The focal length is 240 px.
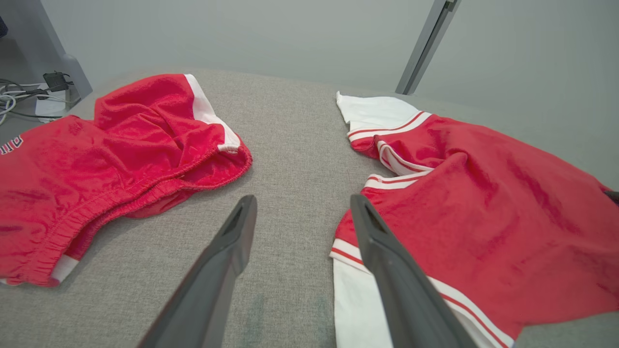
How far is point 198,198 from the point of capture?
223 mm

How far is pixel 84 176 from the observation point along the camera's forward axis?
0.187 m

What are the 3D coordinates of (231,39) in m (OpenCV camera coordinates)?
(-0.204, -0.377, 0.614)

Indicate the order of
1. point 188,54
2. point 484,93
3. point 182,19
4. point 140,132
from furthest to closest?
point 484,93 → point 188,54 → point 182,19 → point 140,132

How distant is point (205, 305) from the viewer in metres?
0.062

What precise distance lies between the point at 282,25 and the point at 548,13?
68.8 cm

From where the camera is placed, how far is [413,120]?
0.349m

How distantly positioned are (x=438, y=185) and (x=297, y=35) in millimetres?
568

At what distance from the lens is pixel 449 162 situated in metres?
0.245

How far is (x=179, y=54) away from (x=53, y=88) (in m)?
0.709

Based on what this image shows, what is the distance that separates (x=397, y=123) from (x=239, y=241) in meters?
0.329

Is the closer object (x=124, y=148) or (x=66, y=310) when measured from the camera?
(x=66, y=310)

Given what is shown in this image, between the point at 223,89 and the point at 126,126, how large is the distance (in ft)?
0.567

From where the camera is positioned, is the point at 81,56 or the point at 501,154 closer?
the point at 501,154

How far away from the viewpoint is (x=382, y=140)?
0.265 meters

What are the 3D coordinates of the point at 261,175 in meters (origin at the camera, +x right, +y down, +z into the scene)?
(-0.051, -0.009, 0.252)

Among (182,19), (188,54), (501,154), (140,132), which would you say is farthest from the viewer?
(188,54)

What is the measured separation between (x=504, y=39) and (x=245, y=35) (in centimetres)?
69.9

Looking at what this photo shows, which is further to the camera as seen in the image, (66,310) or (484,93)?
(484,93)

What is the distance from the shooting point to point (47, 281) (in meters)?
0.150

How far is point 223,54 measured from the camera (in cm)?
64.3

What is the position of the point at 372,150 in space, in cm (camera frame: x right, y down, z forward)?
(7.6, -4.0, 28.8)

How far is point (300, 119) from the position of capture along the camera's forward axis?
0.330 metres
